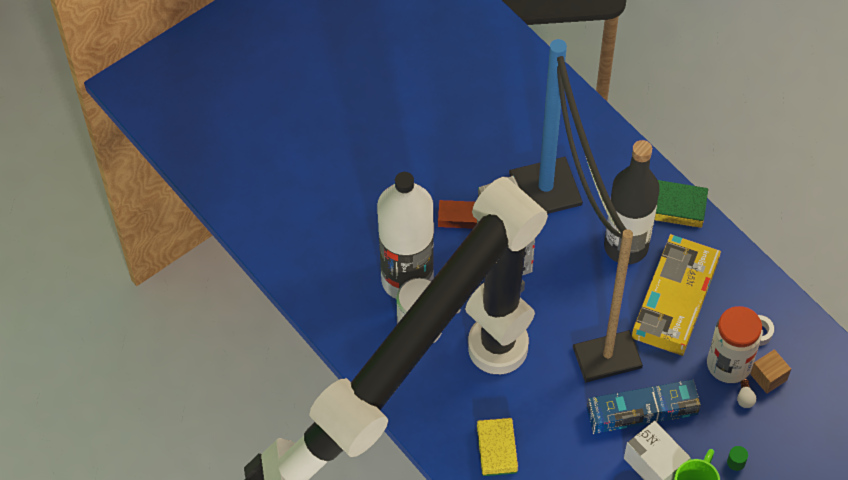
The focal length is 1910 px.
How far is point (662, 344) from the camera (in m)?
3.120
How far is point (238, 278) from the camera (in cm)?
406.2
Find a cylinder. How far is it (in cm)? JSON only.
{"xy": [737, 458], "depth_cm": 299.9}
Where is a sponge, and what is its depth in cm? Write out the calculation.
Location: (497, 447)
Edges: (479, 449), (514, 445)
Apparent size = sqrt((514 - 479)^2 + (449 - 445)^2) = 35 px
True size ≈ 5.6 cm
Distance from the camera = focal length * true size / apparent size = 1910 * 5.6 / 35 = 305.6 cm
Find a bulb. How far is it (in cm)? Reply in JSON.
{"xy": [746, 395], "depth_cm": 305.7}
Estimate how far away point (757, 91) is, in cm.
429.4
